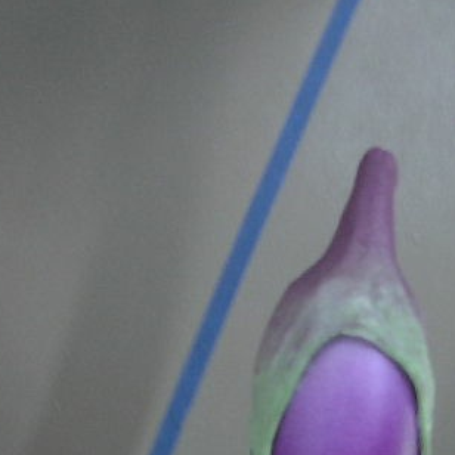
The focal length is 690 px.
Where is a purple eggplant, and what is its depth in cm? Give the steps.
Location: (341, 408)
Opposite edges: (255, 398), (430, 415)
Apparent size = sqrt((430 - 255)^2 + (415 - 398)^2) = 176 px
True size ≈ 3.4 cm
Depth = focal length * true size / apparent size = 690 * 3.4 / 176 = 13.3 cm
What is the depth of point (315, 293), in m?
0.135
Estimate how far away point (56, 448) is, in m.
0.311
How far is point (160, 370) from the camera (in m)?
0.322
